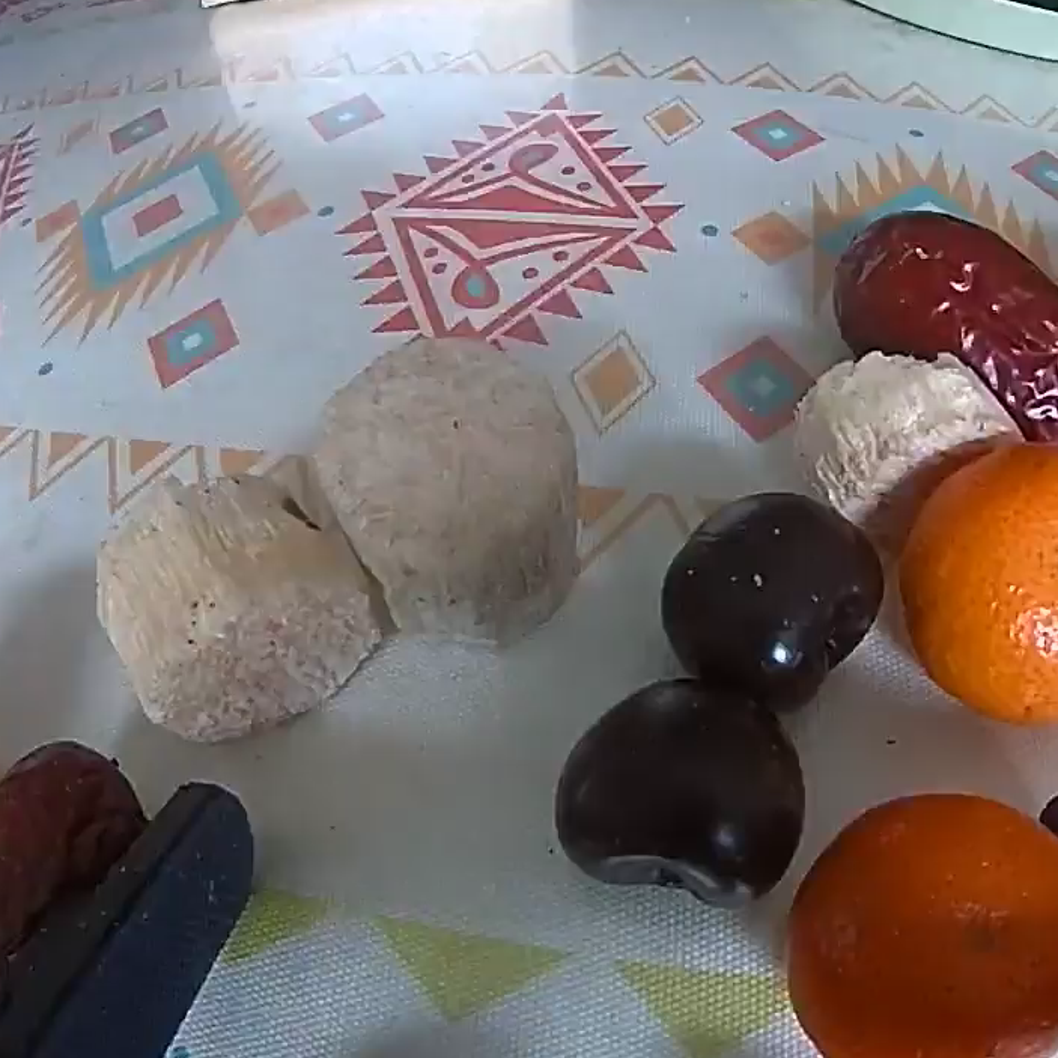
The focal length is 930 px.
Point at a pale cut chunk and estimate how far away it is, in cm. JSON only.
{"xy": [443, 455], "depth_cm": 11.1}
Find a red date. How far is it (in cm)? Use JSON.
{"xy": [920, 285], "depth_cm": 13.9}
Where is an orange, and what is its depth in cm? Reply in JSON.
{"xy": [1037, 563], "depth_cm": 10.3}
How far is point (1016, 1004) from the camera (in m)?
0.076
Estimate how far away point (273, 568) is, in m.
0.103
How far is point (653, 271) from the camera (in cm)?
17.9
